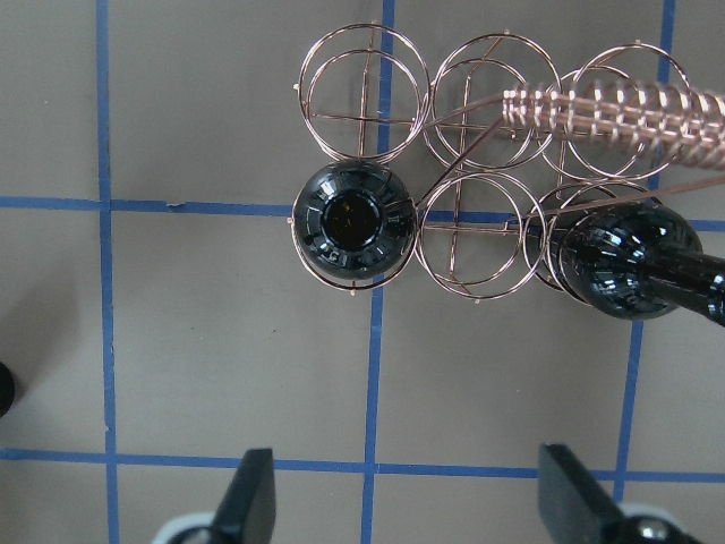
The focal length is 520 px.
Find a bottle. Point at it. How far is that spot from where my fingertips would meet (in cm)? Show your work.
Where the fingertips would meet: at (404, 465), depth: about 16.0 cm
Bottle: at (630, 257), depth: about 29.0 cm
Ahead = object depth - fingertip depth = 29.0 - 16.0 = 13.0 cm
Right of the fingertips: about 13.4 cm
Down from the fingertips: about -6.6 cm
Straight-line distance = sqrt(ahead^2 + right^2 + down^2) = sqrt(13.0^2 + 13.4^2 + (-6.6)^2) = 19.8 cm
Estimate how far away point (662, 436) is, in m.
0.490
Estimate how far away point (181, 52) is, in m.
0.445
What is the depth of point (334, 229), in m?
0.211
